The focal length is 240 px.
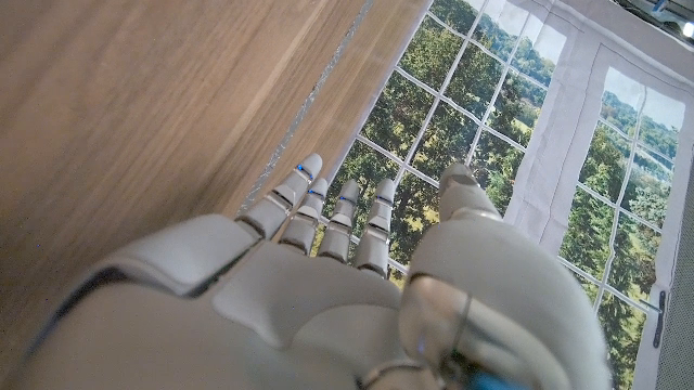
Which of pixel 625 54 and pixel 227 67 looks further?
pixel 625 54

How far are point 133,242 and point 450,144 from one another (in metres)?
0.593

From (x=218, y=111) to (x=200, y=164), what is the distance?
1.51 inches

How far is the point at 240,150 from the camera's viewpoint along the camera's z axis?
21.1 centimetres

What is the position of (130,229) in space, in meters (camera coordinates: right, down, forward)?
(-0.136, 0.015, 0.149)

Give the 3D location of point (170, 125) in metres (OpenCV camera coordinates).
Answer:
(-0.106, -0.043, 0.141)

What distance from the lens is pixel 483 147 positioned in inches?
23.33

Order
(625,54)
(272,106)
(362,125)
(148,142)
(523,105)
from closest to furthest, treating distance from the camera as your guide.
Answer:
(148,142)
(272,106)
(362,125)
(523,105)
(625,54)

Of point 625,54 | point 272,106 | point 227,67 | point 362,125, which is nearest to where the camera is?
point 227,67

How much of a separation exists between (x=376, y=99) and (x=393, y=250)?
33.6 cm

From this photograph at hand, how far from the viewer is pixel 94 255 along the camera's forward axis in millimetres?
135

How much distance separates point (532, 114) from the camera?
63.1 cm

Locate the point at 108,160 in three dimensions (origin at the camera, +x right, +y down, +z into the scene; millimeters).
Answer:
(-121, -20, 120)

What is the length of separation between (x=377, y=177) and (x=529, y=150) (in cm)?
39.8

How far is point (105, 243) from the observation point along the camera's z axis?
138 mm

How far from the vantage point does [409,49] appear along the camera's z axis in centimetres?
62.0

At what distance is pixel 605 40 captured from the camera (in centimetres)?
71.2

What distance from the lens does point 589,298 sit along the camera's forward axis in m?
0.544

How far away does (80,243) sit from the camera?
4.96 inches

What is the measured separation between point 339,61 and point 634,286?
2.612 ft

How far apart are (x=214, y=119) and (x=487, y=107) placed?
0.654 m

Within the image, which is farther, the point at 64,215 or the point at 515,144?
the point at 515,144

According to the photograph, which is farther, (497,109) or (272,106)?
(497,109)
